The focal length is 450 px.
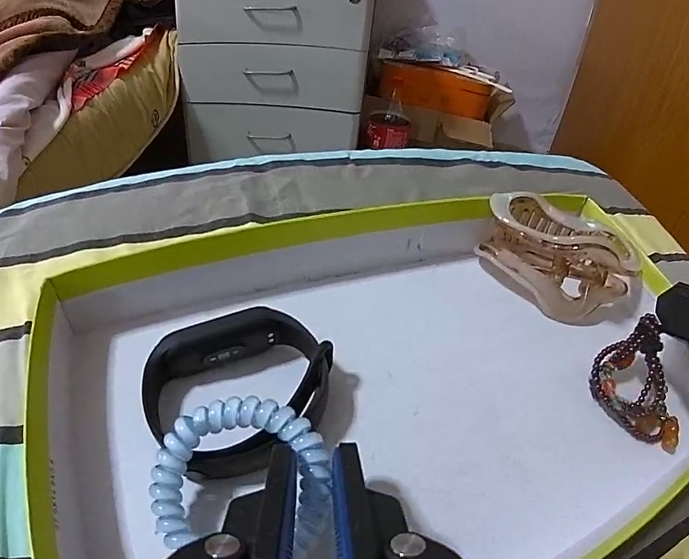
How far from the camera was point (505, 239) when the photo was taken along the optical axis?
0.200 meters

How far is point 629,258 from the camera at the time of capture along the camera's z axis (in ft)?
0.651

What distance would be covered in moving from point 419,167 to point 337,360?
0.547 ft

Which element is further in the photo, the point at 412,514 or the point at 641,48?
the point at 641,48

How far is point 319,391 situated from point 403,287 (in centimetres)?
7.7

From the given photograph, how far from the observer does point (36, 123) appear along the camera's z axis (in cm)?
53.4

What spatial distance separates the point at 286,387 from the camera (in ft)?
0.512

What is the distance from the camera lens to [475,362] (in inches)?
6.95

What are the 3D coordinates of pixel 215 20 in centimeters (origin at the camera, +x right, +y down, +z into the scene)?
(-24.0, -52.4, 75.5)

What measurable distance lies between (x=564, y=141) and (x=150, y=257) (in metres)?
1.370

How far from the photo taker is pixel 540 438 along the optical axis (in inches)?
6.06

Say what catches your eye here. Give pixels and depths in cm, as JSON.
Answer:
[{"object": "watch", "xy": [239, 381], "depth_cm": 15.5}, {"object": "tray", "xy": [46, 395], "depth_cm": 11.8}]

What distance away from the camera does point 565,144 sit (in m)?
1.208

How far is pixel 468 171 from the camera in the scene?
293 mm

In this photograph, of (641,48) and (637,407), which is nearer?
(637,407)

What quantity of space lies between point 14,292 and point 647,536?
0.303 m

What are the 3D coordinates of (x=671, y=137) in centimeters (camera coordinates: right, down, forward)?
(63.6, -30.1, 67.0)

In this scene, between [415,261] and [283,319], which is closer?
[283,319]
